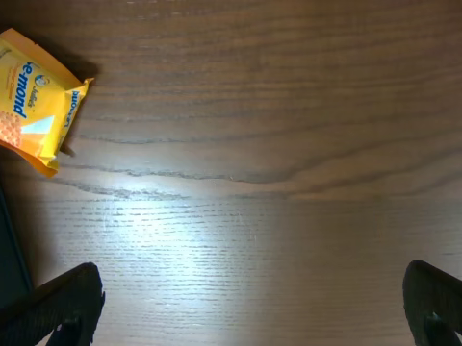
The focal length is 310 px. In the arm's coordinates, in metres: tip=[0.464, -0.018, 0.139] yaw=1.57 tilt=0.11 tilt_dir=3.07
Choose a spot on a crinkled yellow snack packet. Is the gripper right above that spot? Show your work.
Crinkled yellow snack packet: at (35, 92)
Going straight down, the gripper lands at: (247, 155)
Offset right in the picture ≈ -0.135 m
Offset up in the picture ≈ 0.048 m
Picture right, in the arm's axes = (cos(yaw), sin(yaw)) = (cos(1.57), sin(1.57)) = (0.001, 1.000)
Picture up, in the arm's axes = (-sin(yaw), cos(yaw)) = (-1.000, 0.001)
Move = offset right * picture right + offset up * picture up = -0.135 * (0.001, 1.000) + 0.048 * (-1.000, 0.001) = (-0.048, -0.135) m
Target = tip + move = (0.464, -0.018) + (-0.048, -0.135) = (0.416, -0.153) m
Length of the move = sqrt((-0.048)^2 + (-0.135)^2) = 0.143 m
Lined up (within 0.02 m)? 0.143 >= 0.02, so no
